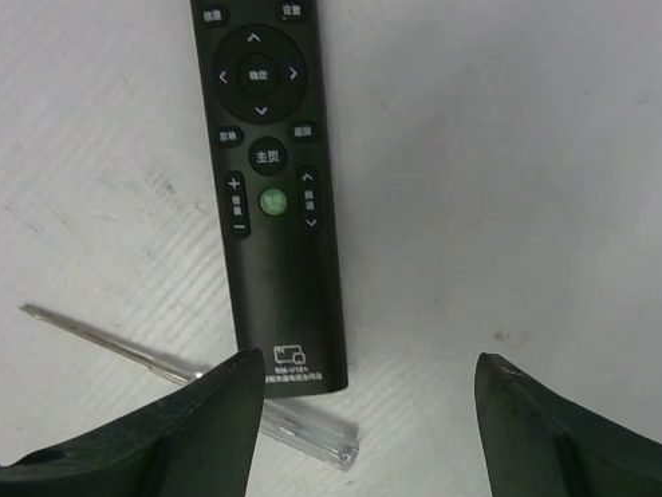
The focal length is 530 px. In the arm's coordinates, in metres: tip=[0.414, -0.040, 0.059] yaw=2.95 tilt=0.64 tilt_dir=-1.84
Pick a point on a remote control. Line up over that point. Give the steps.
Remote control: pixel (256, 23)
Where the gripper would land: (362, 314)
Offset right in the picture ≈ -0.033 m
Offset up in the picture ≈ 0.098 m
Picture right, in the arm's axes = (cos(yaw), sin(yaw)) = (cos(2.95), sin(2.95)) = (-0.982, 0.190)
Picture up, in the arm's axes = (-sin(yaw), cos(yaw)) = (-0.190, -0.982)
Move = offset right · picture right + offset up · picture up = -0.033 · (-0.982, 0.190) + 0.098 · (-0.190, -0.982) = (0.014, -0.103) m
Target = tip + move = (0.414, -0.040) + (0.014, -0.103) = (0.428, -0.143) m
Distance to move = √(0.014² + (-0.103)²) = 0.104 m
Lined up already (within 0.02 m)? 0.104 ≥ 0.02, so no
